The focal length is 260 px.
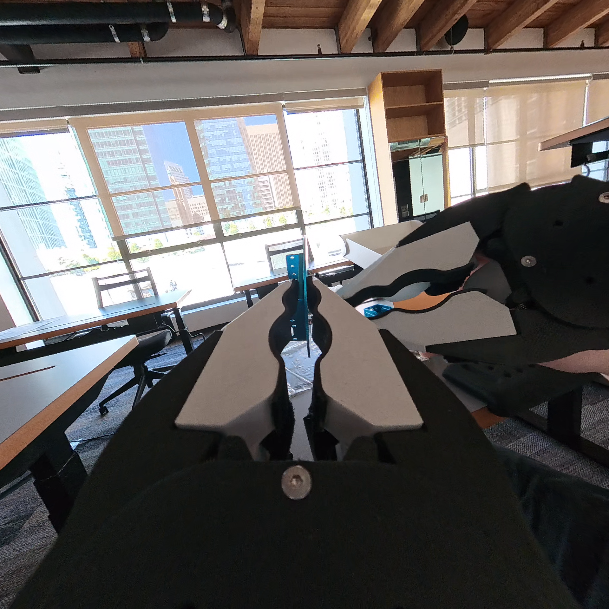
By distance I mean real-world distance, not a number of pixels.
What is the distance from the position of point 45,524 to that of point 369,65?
204.65 inches

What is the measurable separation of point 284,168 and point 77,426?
3.664 metres

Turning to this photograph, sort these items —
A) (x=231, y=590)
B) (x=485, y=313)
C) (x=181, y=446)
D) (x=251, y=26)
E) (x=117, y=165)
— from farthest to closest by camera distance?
(x=117, y=165) > (x=251, y=26) > (x=485, y=313) > (x=181, y=446) > (x=231, y=590)

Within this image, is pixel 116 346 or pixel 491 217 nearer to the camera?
pixel 491 217

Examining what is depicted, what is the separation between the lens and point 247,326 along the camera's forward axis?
97 mm

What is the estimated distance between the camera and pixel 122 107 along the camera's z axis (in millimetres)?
2836

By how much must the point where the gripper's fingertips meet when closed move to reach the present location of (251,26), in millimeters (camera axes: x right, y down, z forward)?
(-546, -2849, 2476)

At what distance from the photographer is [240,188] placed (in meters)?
3.602

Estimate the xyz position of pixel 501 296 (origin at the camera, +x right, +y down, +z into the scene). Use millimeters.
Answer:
(109, -5, 142)

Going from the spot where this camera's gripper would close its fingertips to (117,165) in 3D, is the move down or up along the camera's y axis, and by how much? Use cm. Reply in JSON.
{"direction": "up", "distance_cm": 170.3}

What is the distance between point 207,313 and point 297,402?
11.217ft

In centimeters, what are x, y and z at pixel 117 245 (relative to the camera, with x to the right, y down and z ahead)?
(-243.6, -76.1, 332.3)

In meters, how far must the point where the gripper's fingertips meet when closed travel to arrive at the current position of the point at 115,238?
3.972

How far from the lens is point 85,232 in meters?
3.227

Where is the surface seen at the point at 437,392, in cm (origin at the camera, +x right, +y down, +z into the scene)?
(3.8, 2.5, 7.2)

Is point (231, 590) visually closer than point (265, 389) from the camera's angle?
Yes

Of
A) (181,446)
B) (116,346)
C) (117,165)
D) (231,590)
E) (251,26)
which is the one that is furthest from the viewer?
(117,165)

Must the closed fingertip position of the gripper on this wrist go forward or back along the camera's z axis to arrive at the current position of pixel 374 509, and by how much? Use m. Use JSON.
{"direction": "back", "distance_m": 0.106}

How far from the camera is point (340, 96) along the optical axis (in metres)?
3.454

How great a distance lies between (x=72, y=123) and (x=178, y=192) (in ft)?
3.903

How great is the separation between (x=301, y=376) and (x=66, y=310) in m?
4.242

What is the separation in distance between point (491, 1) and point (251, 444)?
573.9 cm

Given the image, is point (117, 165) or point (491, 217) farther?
point (117, 165)

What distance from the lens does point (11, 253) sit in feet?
10.013

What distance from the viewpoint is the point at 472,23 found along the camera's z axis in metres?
3.700

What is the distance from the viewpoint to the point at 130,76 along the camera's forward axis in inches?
110.10

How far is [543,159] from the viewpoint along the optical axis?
185.36 inches
